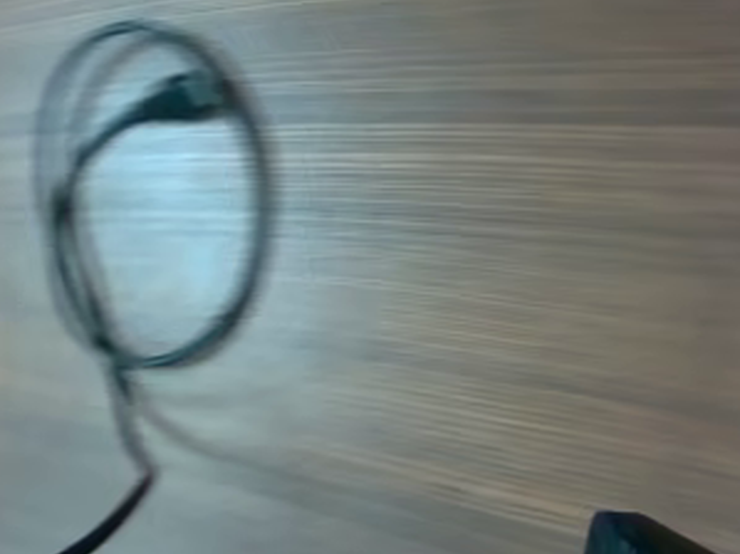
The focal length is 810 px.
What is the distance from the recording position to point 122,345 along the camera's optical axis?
39.4 centimetres

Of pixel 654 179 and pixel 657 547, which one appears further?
pixel 654 179

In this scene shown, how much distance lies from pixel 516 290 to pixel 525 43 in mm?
97

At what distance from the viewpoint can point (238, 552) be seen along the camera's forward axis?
367 mm

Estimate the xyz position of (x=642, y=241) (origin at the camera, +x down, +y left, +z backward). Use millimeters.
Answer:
(-13, -95, -312)

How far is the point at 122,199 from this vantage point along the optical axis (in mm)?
397

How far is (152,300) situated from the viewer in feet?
1.276

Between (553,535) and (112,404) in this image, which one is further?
(112,404)

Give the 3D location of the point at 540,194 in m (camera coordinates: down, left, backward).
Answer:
(-0.032, -0.063, -0.325)

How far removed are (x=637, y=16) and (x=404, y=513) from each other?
0.693 ft

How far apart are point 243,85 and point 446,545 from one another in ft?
0.722

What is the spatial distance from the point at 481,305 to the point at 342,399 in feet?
0.235

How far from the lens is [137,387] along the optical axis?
39.0 centimetres

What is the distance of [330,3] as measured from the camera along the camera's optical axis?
1.176 feet

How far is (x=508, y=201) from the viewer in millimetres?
329

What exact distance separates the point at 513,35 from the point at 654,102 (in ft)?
0.192

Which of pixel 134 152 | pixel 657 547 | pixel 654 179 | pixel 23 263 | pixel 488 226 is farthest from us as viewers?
pixel 23 263

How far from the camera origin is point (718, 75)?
30.4cm

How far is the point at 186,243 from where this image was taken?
1.255ft

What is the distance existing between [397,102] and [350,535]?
0.606ft

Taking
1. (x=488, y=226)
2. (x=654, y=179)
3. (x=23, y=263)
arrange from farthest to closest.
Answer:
(x=23, y=263)
(x=488, y=226)
(x=654, y=179)

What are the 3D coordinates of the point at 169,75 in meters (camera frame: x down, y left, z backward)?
(-0.101, 0.100, -0.389)
